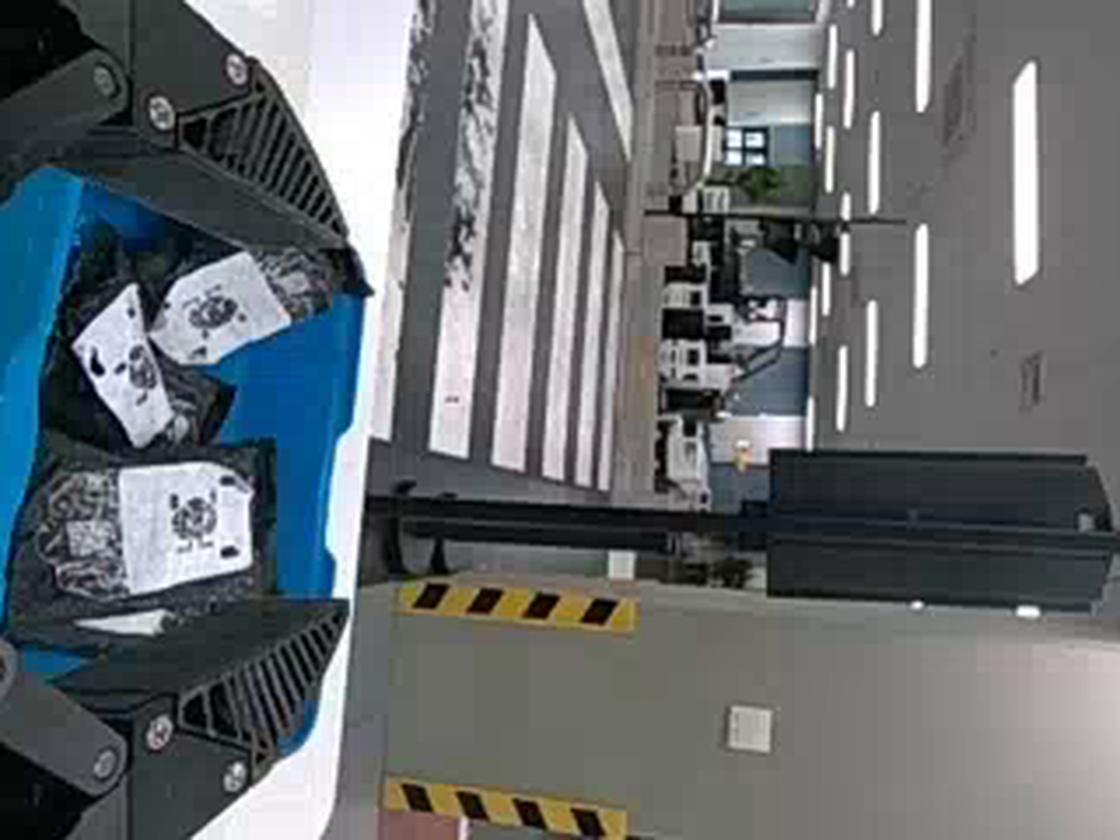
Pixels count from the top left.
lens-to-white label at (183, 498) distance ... 367mm
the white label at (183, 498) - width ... 61mm
